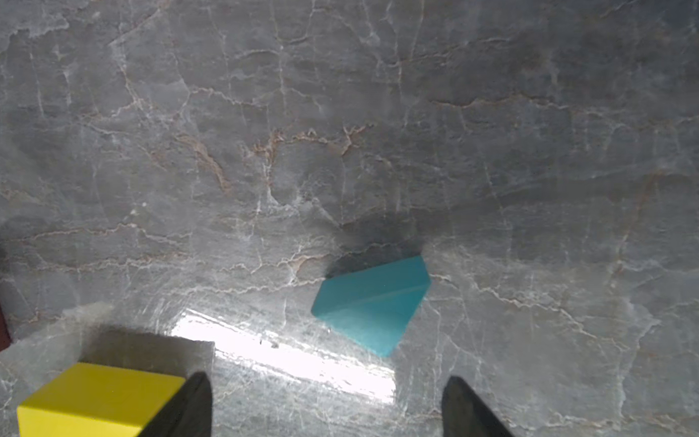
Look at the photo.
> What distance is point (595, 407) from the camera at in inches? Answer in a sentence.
The camera is 6 inches from point (595, 407).
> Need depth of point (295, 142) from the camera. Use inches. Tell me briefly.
5 inches, roughly.
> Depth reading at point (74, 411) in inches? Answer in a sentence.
Point (74, 411) sits about 5 inches away.
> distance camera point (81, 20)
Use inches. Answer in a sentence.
The depth is 5 inches.
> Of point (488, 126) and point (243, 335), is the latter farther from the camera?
yes
